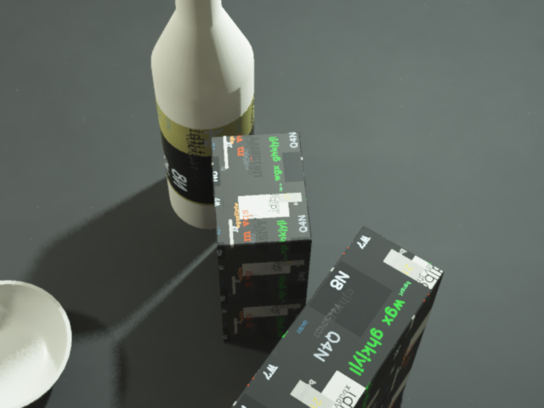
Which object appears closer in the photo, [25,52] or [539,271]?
[539,271]

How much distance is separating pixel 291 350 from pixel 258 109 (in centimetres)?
39.5

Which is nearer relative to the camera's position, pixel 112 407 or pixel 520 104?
pixel 112 407

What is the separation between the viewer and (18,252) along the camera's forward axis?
86.9cm

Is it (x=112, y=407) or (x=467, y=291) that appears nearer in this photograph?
(x=112, y=407)

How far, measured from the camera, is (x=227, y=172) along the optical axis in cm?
71.9

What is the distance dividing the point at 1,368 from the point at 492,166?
467 mm

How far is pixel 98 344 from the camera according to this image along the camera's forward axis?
0.82m

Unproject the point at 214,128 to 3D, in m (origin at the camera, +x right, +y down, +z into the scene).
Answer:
(-0.043, -0.057, 0.757)

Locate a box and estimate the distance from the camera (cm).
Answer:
(260, 233), 69.3 cm

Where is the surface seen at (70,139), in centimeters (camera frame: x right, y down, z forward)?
(-18.7, -6.0, 93.2)

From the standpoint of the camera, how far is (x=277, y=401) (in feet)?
1.92

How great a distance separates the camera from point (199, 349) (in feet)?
2.70

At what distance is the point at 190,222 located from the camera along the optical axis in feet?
2.89

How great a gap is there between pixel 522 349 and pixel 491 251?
0.09 meters

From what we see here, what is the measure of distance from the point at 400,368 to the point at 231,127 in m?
0.22

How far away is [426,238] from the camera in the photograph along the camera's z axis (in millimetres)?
881

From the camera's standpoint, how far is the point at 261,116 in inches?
37.34
